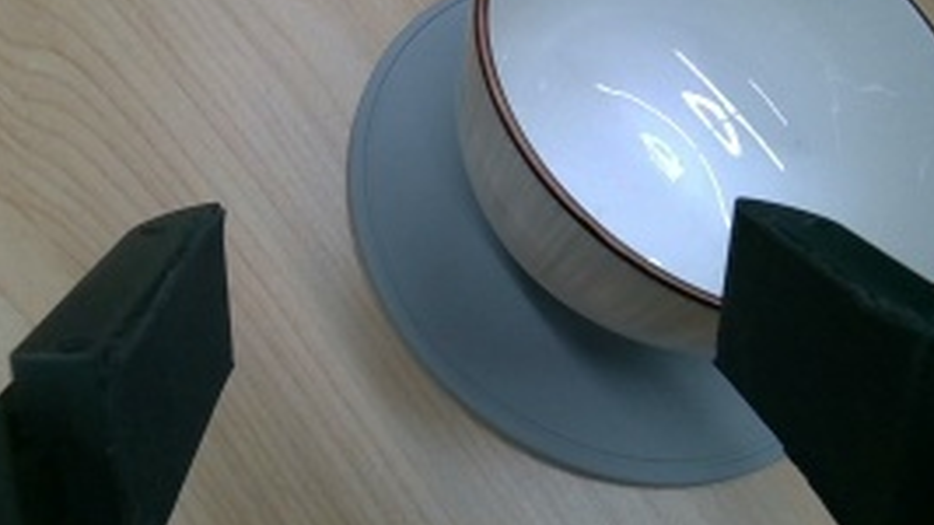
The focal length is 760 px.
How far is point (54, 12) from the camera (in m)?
0.208
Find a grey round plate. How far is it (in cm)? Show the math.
Location: (463, 302)
Edges: (371, 74), (652, 484)
Size in pixels = sqrt((652 - 371)^2 + (484 - 74)^2) = 497 px
Actual size ≈ 13.1 cm
Depth = focal length * actual size / size in pixels = 760 * 13.1 / 497 = 20.0 cm
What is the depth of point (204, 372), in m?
0.088
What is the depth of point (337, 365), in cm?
18.4
